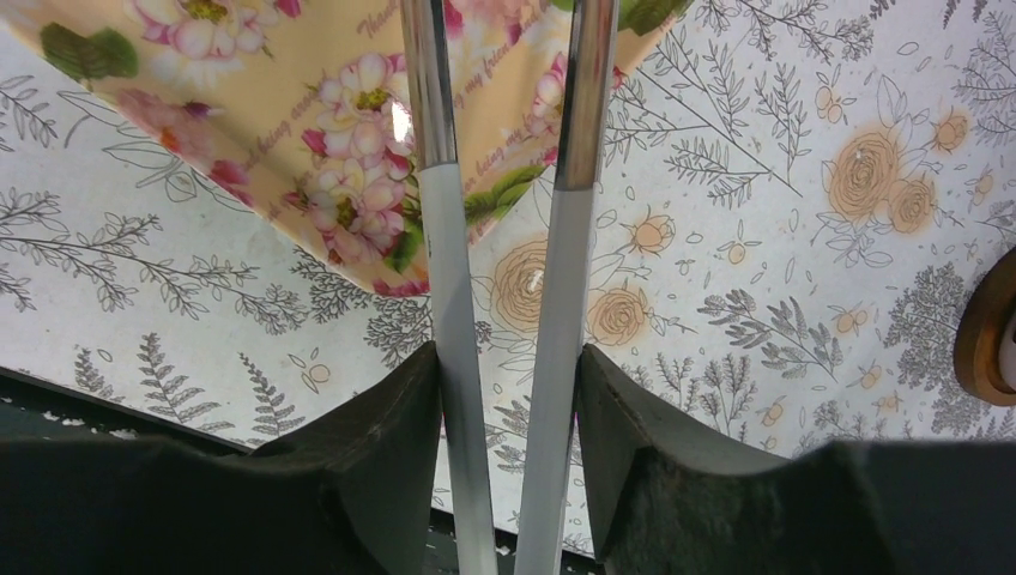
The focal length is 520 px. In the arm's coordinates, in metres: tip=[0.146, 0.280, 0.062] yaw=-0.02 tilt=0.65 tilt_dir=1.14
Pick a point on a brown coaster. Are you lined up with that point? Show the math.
Brown coaster: at (989, 310)
Spot straight below the gripper: (510, 356)
Error right in the image ≈ 0.301 m
Error up in the image ≈ -0.035 m (measured in the arm's xy plane; from this camera angle, the point appears above the landing spot)
Image right, in the arm's axes = (cos(yaw), sin(yaw)) = (cos(-0.02), sin(-0.02)) = (1.000, -0.020)
Image up, in the arm's axes = (-sin(yaw), cos(yaw)) = (0.020, 1.000)
Move = error right × image right + error up × image up = 0.301 × (1.000, -0.020) + (-0.035) × (0.020, 1.000) = (0.300, -0.041) m
New position = tip + move = (0.146, 0.280) + (0.300, -0.041) = (0.446, 0.239) m
Length of the move = √(0.300² + (-0.041)²) = 0.303 m
Lined up (within 0.02 m)? 0.303 ≥ 0.02, so no
